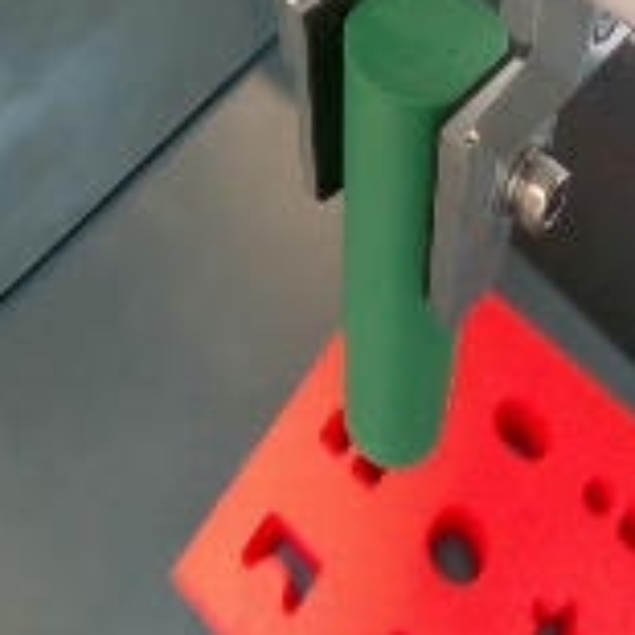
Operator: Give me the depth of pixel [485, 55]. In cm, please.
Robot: 12.2 centimetres
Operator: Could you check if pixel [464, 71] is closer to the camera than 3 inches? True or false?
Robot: False
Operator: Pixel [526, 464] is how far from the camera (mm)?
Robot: 374 millimetres
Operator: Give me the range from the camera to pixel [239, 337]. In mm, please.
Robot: 480 millimetres
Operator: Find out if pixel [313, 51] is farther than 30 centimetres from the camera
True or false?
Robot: False
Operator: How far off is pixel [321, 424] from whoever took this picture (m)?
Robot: 0.396 metres
